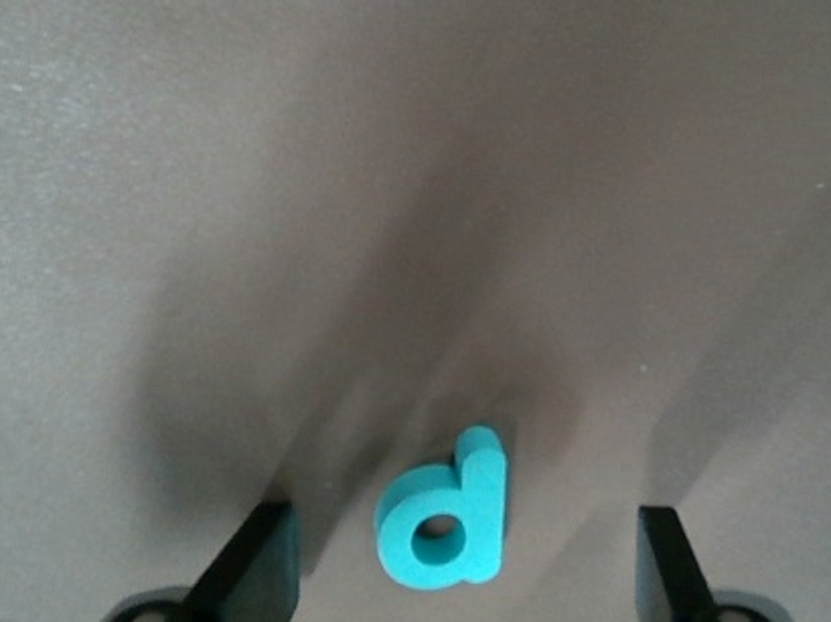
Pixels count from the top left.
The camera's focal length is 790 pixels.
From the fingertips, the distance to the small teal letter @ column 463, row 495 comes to 23 millimetres.
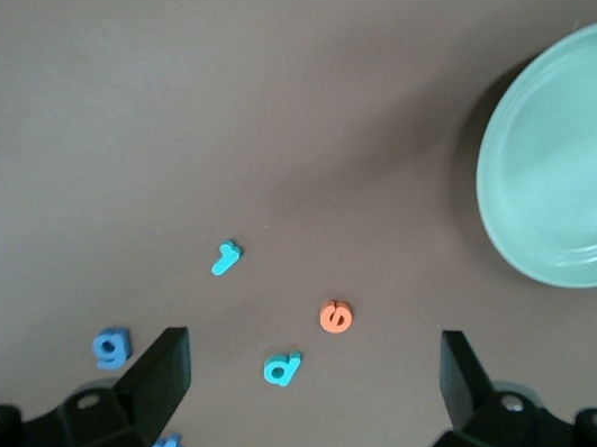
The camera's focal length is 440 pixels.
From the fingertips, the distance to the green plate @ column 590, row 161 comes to 261 millimetres.
